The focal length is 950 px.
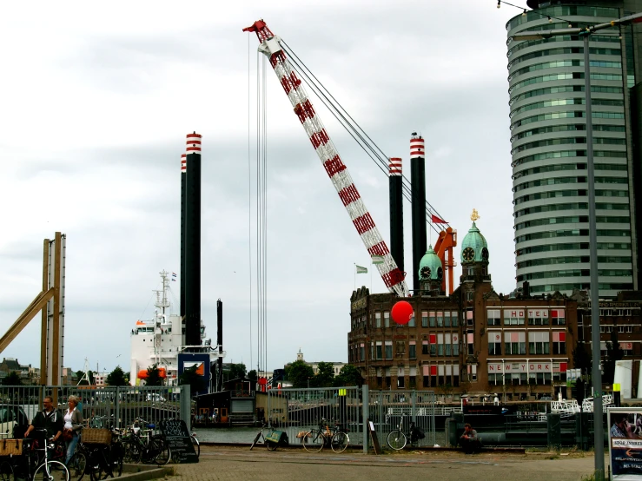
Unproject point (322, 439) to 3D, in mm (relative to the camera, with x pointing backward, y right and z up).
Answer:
(-38031, 70, -7977)

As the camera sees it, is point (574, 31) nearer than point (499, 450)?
Yes

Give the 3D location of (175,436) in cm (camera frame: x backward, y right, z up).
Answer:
(-3045, -465, -628)

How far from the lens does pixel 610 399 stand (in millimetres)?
72875

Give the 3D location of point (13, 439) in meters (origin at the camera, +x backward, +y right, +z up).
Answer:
(-21.75, -7.04, -4.56)

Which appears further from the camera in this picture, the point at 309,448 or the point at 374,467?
the point at 309,448

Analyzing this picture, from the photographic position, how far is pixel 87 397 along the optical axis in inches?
1238

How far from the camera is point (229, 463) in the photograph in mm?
31000

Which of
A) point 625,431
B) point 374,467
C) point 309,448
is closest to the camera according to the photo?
point 625,431

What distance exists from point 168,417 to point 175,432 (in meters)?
2.55

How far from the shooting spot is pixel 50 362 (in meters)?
33.8

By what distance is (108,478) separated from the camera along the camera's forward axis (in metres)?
23.3

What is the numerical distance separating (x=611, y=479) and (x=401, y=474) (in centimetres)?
619

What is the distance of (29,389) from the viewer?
30500 mm

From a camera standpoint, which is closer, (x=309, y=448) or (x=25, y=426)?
(x=25, y=426)

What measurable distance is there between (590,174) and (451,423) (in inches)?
1008

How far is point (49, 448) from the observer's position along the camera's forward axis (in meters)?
22.7

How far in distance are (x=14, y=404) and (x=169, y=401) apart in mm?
5314

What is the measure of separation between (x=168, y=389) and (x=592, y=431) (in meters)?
23.2

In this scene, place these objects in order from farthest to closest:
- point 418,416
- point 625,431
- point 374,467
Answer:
point 418,416 → point 374,467 → point 625,431

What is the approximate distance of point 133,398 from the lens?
106ft

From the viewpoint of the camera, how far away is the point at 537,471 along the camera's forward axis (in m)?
28.9

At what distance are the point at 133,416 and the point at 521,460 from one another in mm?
13746
